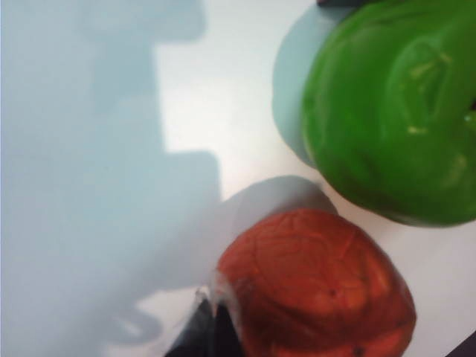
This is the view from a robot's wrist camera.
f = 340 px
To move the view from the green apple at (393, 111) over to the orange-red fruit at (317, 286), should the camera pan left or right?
left
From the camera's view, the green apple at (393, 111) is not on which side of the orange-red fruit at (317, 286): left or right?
left
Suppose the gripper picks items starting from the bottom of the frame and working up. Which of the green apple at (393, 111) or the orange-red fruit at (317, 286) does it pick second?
the green apple
